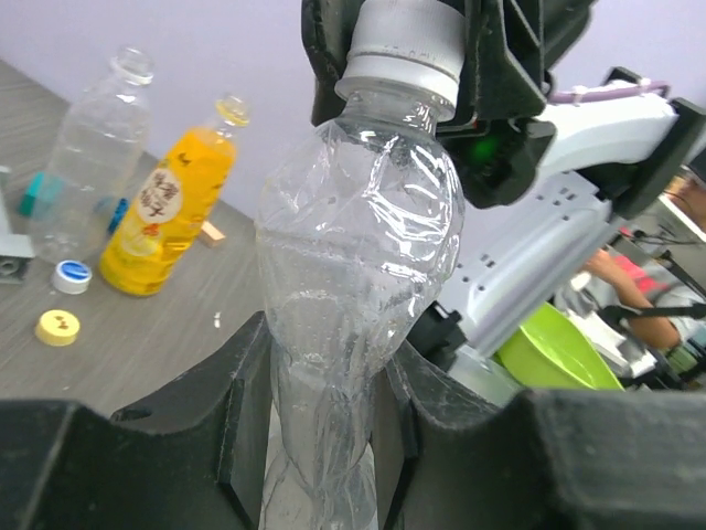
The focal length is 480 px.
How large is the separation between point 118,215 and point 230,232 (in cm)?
18.5

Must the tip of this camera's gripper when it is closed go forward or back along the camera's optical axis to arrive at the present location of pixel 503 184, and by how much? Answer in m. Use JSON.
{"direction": "forward", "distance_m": 0.155}

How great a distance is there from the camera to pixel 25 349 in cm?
34.9

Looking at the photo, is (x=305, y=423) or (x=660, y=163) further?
(x=660, y=163)

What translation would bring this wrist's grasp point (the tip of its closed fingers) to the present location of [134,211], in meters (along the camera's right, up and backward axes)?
(-0.190, 0.068, -0.278)

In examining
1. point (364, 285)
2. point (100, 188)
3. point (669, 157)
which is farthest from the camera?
point (669, 157)

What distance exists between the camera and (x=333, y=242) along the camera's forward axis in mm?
105

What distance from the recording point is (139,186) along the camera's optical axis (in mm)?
631

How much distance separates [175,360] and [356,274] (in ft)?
1.24

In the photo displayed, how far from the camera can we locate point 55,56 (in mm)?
694

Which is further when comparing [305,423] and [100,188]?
[100,188]

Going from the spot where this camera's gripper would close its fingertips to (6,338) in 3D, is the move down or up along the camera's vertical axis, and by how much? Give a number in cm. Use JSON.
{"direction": "down", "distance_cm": 3.7}

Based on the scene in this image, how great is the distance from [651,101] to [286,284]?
43.4cm

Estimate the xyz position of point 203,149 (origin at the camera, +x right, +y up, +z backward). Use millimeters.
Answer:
(-129, 100, -405)

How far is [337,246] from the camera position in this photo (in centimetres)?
10.5

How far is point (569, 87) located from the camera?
69.9 centimetres

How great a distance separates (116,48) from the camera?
68.8 centimetres

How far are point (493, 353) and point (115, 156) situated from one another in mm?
748

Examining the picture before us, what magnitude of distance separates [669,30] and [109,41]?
2.590ft

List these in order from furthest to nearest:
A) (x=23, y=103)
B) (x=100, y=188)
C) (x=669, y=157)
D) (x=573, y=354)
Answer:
(x=573, y=354) > (x=23, y=103) > (x=669, y=157) > (x=100, y=188)

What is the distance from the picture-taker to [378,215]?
10.7cm

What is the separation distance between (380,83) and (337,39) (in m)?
0.02

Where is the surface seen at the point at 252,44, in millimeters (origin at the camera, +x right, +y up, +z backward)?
(-147, 319, -682)

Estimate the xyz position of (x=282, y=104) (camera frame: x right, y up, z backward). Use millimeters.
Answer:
(-107, 242, -715)

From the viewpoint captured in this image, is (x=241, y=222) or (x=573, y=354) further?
(x=573, y=354)

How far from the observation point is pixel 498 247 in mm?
510

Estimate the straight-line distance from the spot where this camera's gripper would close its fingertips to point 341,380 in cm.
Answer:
3.9
